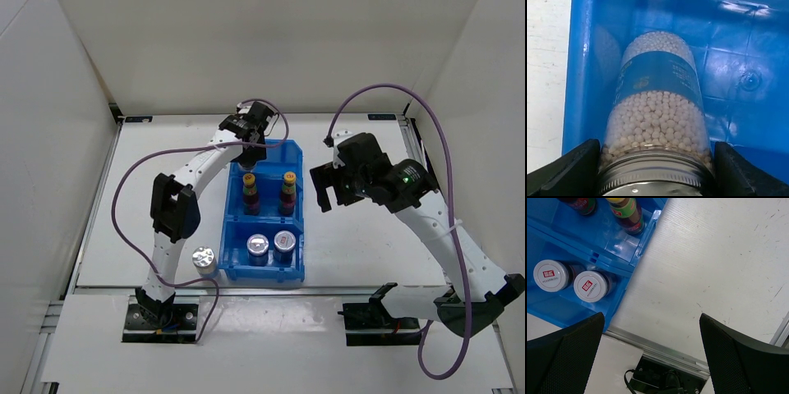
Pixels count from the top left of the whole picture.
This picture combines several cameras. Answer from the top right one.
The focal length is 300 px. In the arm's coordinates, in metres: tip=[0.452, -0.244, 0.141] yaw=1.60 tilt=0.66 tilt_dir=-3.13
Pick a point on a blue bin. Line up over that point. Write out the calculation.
Blue bin: at (582, 45)
Going straight down, the gripper lands at: (656, 148)
Offset right in the image ~ -0.040 m
Offset up in the image ~ 0.051 m
Image right, in the arm's axes = (cos(yaw), sin(yaw)) = (cos(1.60), sin(1.60)) = (-0.029, 1.000)
Image up, in the arm's axes = (-sin(yaw), cos(yaw)) = (-1.000, -0.029)
Move = offset right * image right + offset up * image up = -0.040 * (-0.029, 1.000) + 0.051 * (-1.000, -0.029) = (-0.050, -0.041) m
Target = tip + move = (0.452, -0.244) + (-0.050, -0.041) = (0.402, -0.285) m
Length of the move = sqrt((-0.050)**2 + (-0.041)**2) = 0.065 m
Lined up before moving (within 0.02 m)? 0.065 >= 0.02, so no
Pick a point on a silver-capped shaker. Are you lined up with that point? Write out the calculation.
Silver-capped shaker: at (654, 101)
Going straight down, the gripper lands at: (656, 148)
Offset right in the image ~ 0.000 m
Offset up in the image ~ 0.024 m
Image right, in the arm's axes = (cos(yaw), sin(yaw)) = (cos(1.60), sin(1.60)) = (-0.029, 1.000)
Image up, in the arm's axes = (-sin(yaw), cos(yaw)) = (-1.000, -0.029)
Move = offset right * image right + offset up * image up = 0.000 * (-0.029, 1.000) + 0.024 * (-1.000, -0.029) = (-0.024, -0.001) m
Target = tip + move = (0.452, -0.244) + (-0.024, -0.001) = (0.428, -0.245) m
Length of the move = sqrt((-0.024)**2 + (-0.001)**2) = 0.024 m
Lined up (within 0.02 m)? 0.024 >= 0.02, so no
